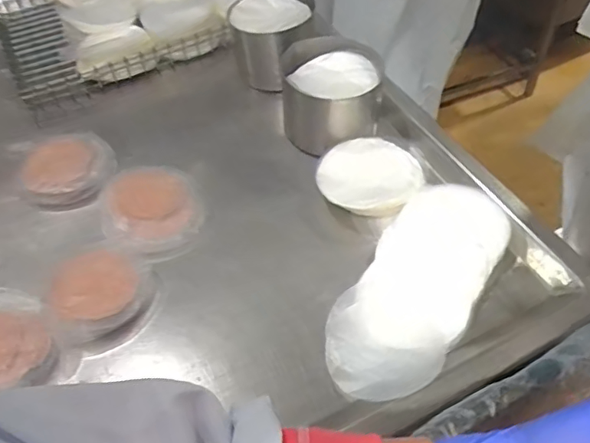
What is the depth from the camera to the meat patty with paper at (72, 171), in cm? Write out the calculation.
Edge pixels: (19, 170), (116, 169)
True span across the view ~ 13.6 cm
Span in pixels = sqrt((116 - 19)**2 + (170 - 169)**2) = 97 px
Focal length ~ 530 px
Distance = focal length * true span / span in pixels = 530 * 13.6 / 97 = 74.3 cm
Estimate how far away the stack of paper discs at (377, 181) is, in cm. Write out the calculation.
Edge pixels: (315, 177), (425, 177)
True span across the view ~ 14.6 cm
Span in pixels = 425 - 315 = 110 px
Distance = focal length * true span / span in pixels = 530 * 14.6 / 110 = 70.3 cm
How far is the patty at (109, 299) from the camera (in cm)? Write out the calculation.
Edge pixels: (53, 323), (152, 268)
True span across the view ~ 13.2 cm
Span in pixels = sqrt((152 - 53)**2 + (323 - 268)**2) = 113 px
Distance = focal length * true span / span in pixels = 530 * 13.2 / 113 = 61.9 cm
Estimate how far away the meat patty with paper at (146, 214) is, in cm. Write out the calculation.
Edge pixels: (101, 214), (205, 214)
True span across the view ~ 13.7 cm
Span in pixels = 205 - 101 = 104 px
Distance = focal length * true span / span in pixels = 530 * 13.7 / 104 = 69.8 cm
